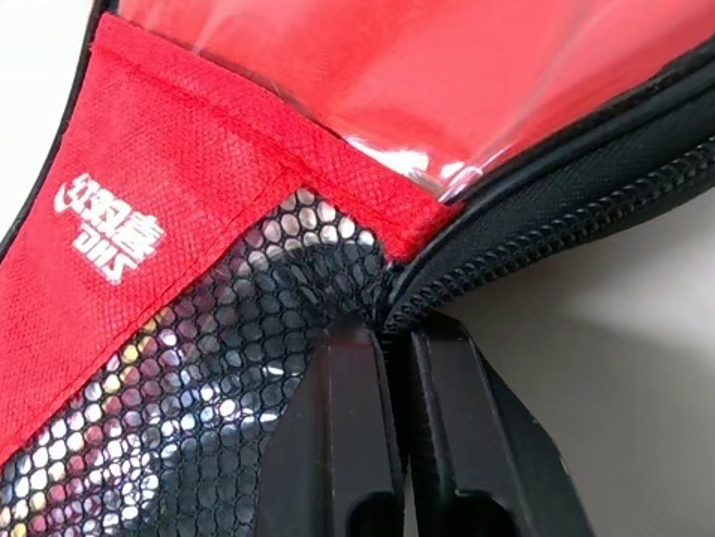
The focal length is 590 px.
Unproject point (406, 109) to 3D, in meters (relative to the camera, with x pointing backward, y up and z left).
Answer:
(-0.094, 0.025, -0.008)

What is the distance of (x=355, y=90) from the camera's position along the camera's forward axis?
3.94 inches

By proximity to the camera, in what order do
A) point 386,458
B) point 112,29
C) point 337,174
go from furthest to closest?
point 112,29 → point 337,174 → point 386,458

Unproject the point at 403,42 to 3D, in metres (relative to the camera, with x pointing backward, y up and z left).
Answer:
(-0.099, 0.038, -0.007)

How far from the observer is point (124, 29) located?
12.9 cm

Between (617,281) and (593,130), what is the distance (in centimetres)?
3.3

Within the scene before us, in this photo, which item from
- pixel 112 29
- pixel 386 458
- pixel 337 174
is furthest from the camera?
pixel 112 29

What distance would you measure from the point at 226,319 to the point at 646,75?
0.073 meters

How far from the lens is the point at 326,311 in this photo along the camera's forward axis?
0.095m

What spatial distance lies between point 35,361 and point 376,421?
0.092 metres

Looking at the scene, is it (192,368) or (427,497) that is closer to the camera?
(427,497)

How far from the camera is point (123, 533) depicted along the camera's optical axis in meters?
0.103

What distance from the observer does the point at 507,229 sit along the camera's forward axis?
7.8 cm

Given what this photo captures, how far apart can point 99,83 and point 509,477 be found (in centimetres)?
11.8

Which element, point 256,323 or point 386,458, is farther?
point 256,323

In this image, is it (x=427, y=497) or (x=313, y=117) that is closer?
(x=427, y=497)

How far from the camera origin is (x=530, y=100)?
0.086m

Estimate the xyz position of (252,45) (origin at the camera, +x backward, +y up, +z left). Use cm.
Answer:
(-11.4, 4.3, 2.0)

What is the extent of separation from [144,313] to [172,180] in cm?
2.6

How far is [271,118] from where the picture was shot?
4.07 inches

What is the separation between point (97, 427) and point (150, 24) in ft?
0.288

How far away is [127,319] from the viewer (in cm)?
11.2

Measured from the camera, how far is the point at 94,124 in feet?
0.416
